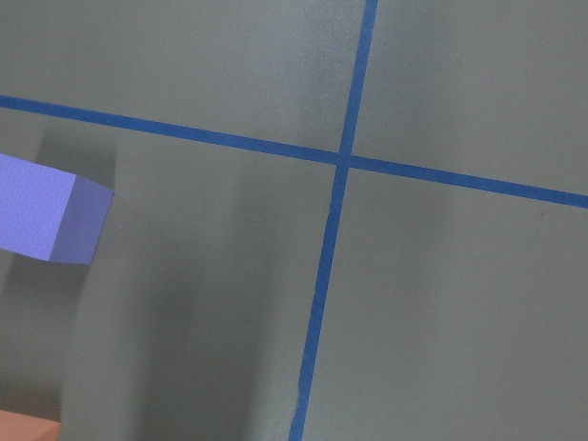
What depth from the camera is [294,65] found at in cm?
36.4

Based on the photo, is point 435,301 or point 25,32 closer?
point 435,301

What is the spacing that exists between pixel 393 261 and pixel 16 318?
0.978 ft

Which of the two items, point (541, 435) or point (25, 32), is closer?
point (541, 435)

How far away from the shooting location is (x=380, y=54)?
0.364 m

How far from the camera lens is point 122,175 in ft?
1.167

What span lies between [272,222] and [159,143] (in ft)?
0.368

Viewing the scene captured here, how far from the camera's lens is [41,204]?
11.45 inches

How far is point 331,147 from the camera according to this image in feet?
1.169

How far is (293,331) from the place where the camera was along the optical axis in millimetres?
341

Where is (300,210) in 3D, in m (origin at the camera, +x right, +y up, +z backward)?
(0.005, 0.008, -0.351)

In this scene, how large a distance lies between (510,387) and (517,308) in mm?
60

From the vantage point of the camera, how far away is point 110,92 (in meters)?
0.363

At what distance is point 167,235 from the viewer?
350mm

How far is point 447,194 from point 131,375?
0.933ft

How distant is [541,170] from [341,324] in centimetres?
20.3

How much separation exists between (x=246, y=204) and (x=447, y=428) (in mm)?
231

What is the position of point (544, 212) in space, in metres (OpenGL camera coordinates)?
(0.200, 0.006, -0.349)

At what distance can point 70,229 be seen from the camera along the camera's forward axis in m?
0.303

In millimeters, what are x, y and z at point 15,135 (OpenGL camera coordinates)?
(-227, 69, -360)
